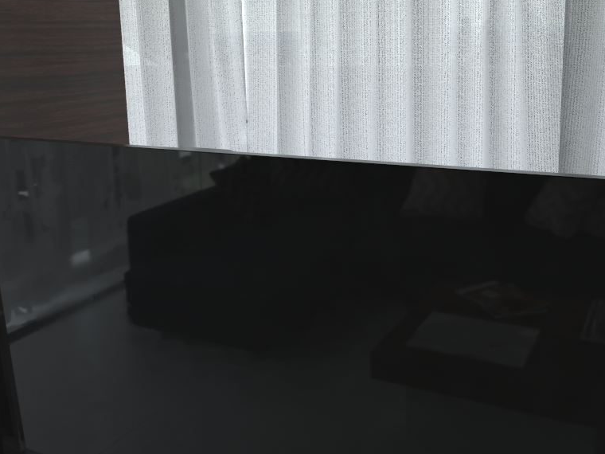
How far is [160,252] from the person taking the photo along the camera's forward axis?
3.56 ft

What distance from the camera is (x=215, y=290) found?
3.46 ft

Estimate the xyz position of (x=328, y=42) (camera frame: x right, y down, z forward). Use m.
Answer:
(0.09, -0.63, 2.36)

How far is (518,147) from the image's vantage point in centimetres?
215

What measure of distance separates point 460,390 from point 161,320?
1.55 ft

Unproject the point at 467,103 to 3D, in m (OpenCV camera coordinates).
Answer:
(0.51, -0.38, 2.16)

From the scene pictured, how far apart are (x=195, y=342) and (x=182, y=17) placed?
5.92 ft

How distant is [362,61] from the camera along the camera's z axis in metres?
2.30

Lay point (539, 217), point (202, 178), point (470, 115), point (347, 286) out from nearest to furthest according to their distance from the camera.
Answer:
point (539, 217)
point (347, 286)
point (202, 178)
point (470, 115)

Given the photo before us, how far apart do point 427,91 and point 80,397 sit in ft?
4.63

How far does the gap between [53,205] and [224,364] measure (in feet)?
1.29

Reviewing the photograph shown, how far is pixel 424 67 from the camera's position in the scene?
2.16 metres

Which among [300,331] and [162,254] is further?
[162,254]

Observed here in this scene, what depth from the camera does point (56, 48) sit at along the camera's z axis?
64.9 inches

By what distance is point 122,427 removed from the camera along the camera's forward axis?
1.22m

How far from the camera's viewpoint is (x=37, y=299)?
4.11 ft

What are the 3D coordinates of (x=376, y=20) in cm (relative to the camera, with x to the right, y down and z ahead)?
(24, -66, 221)

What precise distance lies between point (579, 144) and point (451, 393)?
134 centimetres

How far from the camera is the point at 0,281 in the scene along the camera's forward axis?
4.22 feet

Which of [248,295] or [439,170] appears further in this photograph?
[248,295]

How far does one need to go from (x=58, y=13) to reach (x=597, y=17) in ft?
4.69

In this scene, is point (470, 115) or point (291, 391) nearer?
point (291, 391)

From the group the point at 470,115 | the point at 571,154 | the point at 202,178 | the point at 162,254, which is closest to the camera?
the point at 202,178
